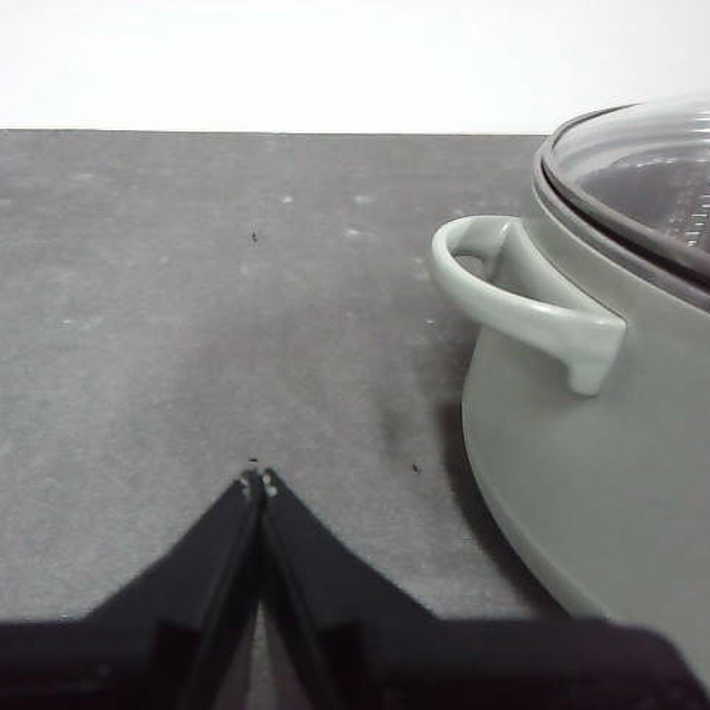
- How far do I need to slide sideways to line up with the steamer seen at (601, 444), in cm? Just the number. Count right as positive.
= +9.8
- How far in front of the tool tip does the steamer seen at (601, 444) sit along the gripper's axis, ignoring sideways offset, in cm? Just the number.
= 5.7
